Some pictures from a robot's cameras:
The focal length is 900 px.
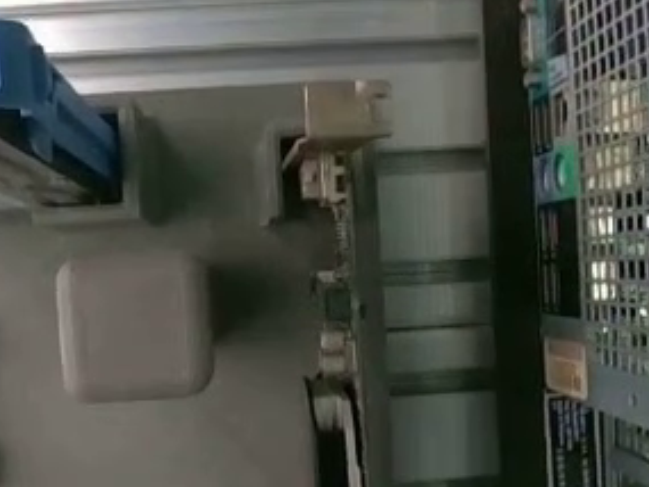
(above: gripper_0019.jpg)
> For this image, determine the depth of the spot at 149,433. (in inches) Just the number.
12
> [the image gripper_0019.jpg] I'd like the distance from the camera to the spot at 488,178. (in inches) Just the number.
12
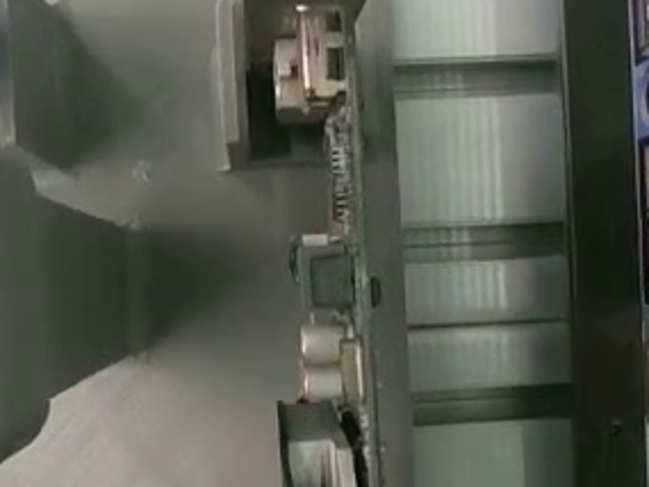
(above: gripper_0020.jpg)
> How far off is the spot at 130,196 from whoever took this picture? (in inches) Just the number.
8
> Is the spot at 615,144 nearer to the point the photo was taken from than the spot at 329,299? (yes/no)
No.
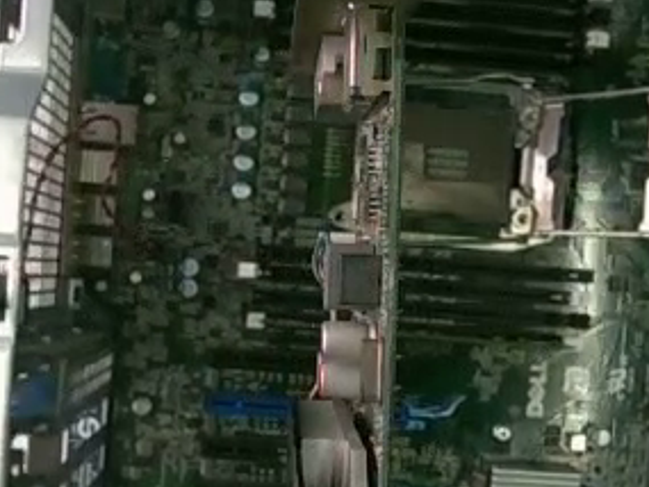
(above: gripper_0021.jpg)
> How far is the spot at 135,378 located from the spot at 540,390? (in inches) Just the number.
7
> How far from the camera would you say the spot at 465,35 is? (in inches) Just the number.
16
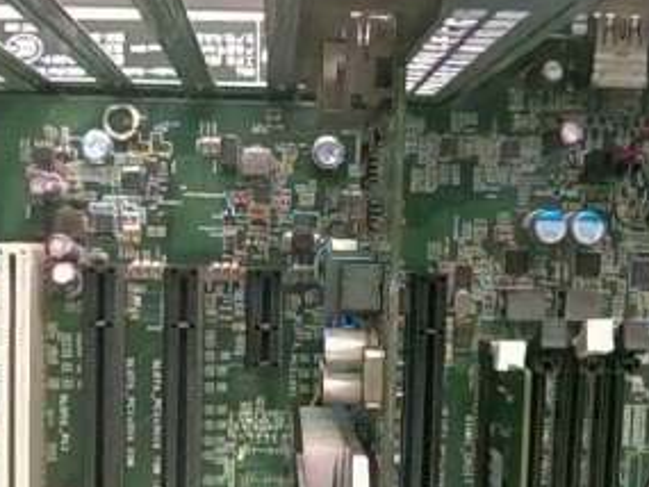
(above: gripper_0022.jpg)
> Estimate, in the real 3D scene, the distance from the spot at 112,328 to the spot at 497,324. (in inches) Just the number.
4
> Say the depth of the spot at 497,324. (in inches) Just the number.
9
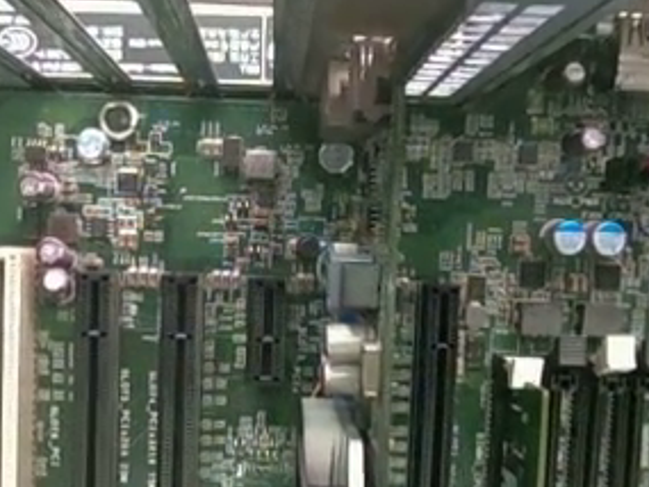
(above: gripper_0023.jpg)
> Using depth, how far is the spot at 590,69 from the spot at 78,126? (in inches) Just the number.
5
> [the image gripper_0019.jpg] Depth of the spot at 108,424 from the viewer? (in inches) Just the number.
12
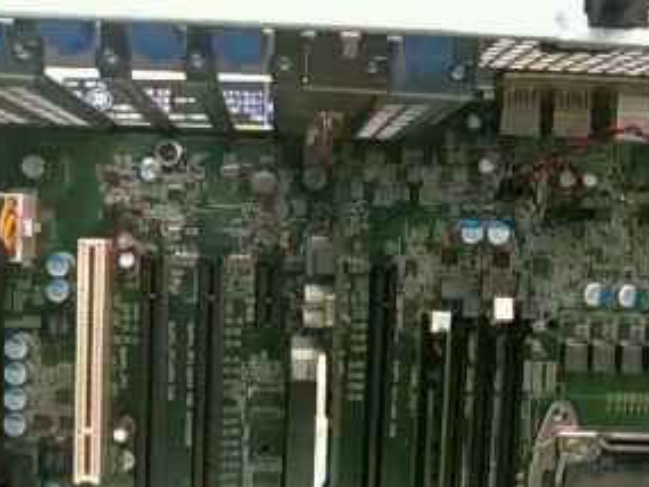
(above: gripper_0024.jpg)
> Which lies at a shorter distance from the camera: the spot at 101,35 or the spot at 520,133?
spot at 101,35
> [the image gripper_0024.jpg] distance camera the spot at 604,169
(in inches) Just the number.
13
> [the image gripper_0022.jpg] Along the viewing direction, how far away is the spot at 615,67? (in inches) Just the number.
9
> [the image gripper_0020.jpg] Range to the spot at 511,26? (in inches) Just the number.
9
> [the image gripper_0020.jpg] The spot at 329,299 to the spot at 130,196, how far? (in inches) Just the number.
3
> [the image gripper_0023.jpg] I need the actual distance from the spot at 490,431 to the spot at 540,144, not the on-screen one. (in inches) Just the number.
3
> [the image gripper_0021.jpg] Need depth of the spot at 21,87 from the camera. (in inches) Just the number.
10
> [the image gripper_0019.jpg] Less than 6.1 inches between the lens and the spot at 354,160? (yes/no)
No.
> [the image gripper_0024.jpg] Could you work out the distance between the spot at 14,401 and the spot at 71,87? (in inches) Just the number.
5
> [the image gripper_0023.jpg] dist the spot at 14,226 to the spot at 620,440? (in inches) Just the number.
6
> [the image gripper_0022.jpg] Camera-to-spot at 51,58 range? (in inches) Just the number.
8
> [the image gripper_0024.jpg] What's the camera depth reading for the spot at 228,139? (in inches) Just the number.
13
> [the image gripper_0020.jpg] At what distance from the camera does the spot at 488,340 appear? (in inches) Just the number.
9
